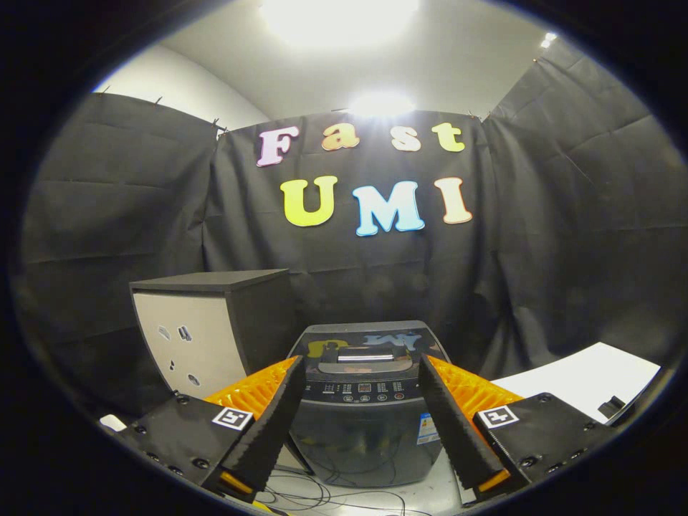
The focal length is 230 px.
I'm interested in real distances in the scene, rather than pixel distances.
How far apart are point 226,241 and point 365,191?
81.9 cm

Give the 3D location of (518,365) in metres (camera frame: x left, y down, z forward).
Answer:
(-0.799, 0.573, 0.752)

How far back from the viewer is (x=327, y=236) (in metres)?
1.200

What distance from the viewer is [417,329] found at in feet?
1.897

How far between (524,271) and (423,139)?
103.4cm

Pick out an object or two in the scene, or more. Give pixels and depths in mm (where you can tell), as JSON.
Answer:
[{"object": "control panel", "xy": [365, 391], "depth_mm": 343}, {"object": "white bench", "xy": [582, 376]}, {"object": "grey cabinet", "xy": [209, 330], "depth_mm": 418}, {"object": "washing machine lid", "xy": [363, 344]}]

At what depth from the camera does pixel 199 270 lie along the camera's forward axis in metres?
1.124

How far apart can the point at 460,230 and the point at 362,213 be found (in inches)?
20.28

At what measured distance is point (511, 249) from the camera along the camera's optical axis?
2.955 ft

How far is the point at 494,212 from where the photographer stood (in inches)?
40.93

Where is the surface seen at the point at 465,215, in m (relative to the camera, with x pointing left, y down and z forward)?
(-0.631, -0.265, 1.099)

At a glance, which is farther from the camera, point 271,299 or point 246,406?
point 271,299

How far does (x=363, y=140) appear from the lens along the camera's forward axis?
123.9cm

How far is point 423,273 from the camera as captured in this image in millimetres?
1105

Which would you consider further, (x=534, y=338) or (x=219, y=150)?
(x=219, y=150)

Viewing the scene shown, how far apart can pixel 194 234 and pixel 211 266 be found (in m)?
0.229

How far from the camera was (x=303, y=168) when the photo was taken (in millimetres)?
1268

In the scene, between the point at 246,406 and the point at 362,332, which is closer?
the point at 246,406
